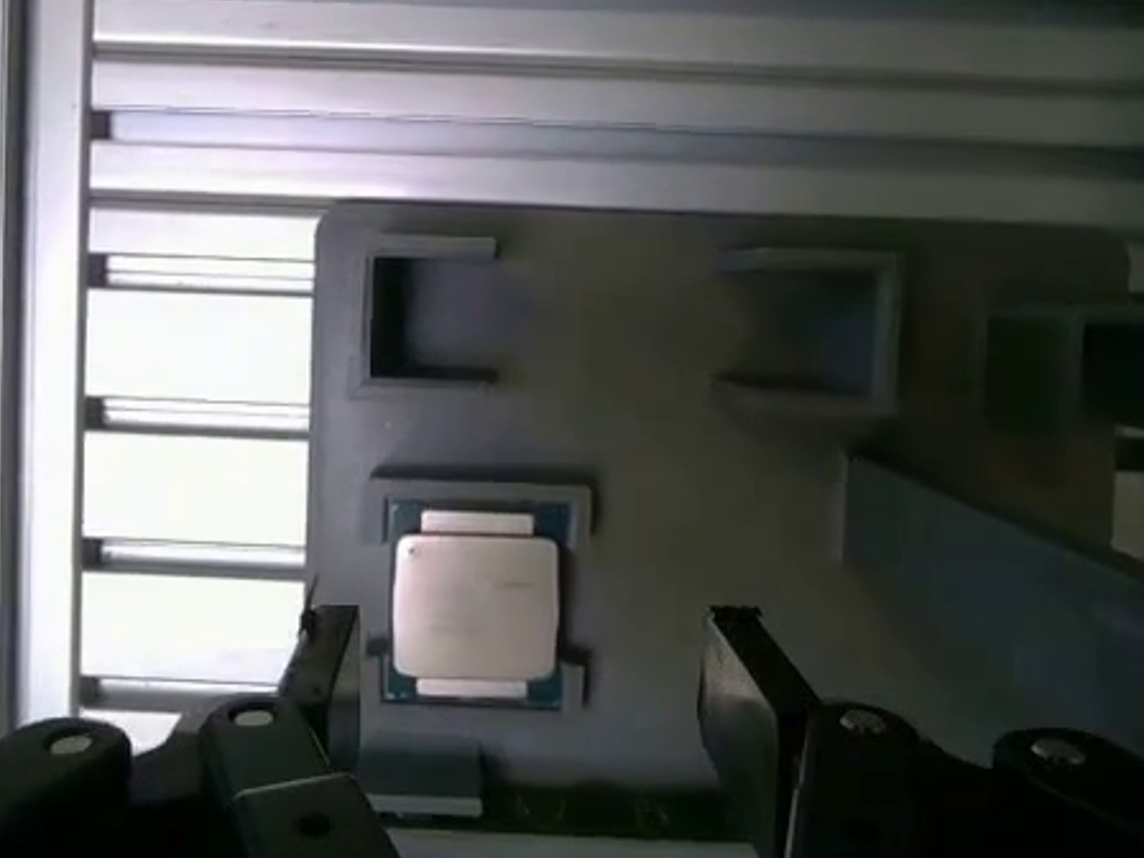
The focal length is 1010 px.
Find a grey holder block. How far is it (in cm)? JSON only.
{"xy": [823, 307], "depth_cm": 26.6}
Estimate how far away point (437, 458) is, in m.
0.27
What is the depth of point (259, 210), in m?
0.28
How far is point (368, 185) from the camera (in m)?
0.27
